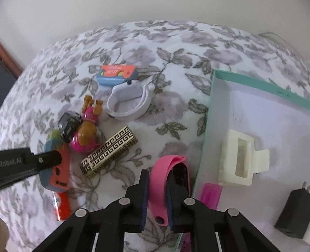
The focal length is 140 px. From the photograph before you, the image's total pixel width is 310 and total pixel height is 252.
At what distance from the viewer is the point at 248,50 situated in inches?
8.56

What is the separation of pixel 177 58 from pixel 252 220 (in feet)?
0.858

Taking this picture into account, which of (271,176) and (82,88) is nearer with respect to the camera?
(271,176)

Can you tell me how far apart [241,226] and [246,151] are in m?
0.089

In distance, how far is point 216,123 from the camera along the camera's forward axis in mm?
161

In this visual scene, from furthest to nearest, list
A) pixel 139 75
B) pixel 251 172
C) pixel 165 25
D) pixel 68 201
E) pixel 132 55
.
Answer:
pixel 165 25 > pixel 132 55 > pixel 139 75 > pixel 68 201 > pixel 251 172

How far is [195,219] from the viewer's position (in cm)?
6.0

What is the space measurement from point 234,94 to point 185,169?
129mm

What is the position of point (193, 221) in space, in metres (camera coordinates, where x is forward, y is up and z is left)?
(0.060, -0.049, -0.020)

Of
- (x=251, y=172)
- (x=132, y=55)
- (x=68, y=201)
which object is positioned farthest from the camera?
(x=132, y=55)

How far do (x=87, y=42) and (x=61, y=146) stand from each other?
354mm

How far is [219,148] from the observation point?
148 mm

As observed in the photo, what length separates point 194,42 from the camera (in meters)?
0.245

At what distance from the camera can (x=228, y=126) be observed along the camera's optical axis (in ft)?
0.515

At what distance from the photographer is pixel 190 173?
0.145 m

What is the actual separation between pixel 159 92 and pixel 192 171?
0.383 ft

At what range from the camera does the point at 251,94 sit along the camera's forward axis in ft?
0.554

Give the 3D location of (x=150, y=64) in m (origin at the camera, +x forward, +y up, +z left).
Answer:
(0.233, 0.107, 0.007)

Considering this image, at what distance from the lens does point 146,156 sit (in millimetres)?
163

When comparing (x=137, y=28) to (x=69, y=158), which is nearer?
(x=69, y=158)

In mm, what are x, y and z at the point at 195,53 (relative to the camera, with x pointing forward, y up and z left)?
(229, 132, -73)

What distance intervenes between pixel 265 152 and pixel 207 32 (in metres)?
0.284

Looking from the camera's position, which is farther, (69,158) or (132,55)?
(132,55)
